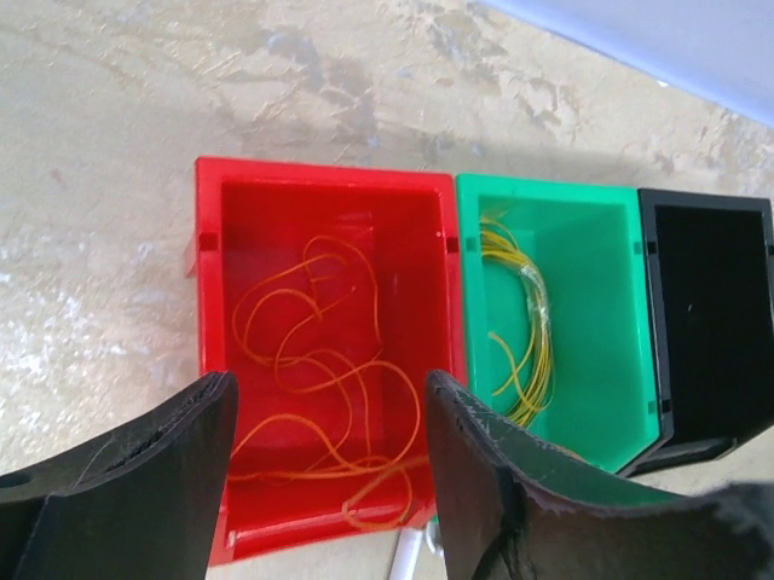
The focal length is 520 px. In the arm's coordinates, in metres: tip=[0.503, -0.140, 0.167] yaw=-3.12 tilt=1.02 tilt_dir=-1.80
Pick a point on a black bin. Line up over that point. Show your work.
Black bin: at (709, 241)
Going straight down, the gripper lands at: (239, 376)
Gap right in the picture ≈ 0.318 m
Gap up in the picture ≈ 0.094 m
Picture right, in the arm's axes = (cos(yaw), sin(yaw)) = (cos(-3.12), sin(-3.12)) = (-1.000, -0.022)
Picture up, in the arm's axes = (-sin(yaw), cos(yaw)) = (0.022, -1.000)
Move = gap right × picture right + gap up × picture up = 0.318 × (-1.000, -0.022) + 0.094 × (0.022, -1.000) = (-0.316, -0.101) m
New position = tip + move = (0.503, -0.140) + (-0.316, -0.101) = (0.187, -0.241) m
Length of the move = √((-0.316)² + (-0.101)²) = 0.332 m
Already lined up (within 0.02 m)? 0.332 ≥ 0.02, so no
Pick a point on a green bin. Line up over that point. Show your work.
Green bin: at (571, 222)
Going straight down, the gripper lands at: (239, 376)
Gap right in the picture ≈ 0.192 m
Gap up in the picture ≈ 0.094 m
Picture right, in the arm's axes = (cos(yaw), sin(yaw)) = (cos(-3.12), sin(-3.12)) = (-1.000, -0.022)
Picture up, in the arm's axes = (-sin(yaw), cos(yaw)) = (0.022, -1.000)
Move = gap right × picture right + gap up × picture up = 0.192 × (-1.000, -0.022) + 0.094 × (0.022, -1.000) = (-0.190, -0.098) m
New position = tip + move = (0.503, -0.140) + (-0.190, -0.098) = (0.313, -0.238) m
Length of the move = √((-0.190)² + (-0.098)²) = 0.214 m
Already lined up (within 0.02 m)? 0.214 ≥ 0.02, so no
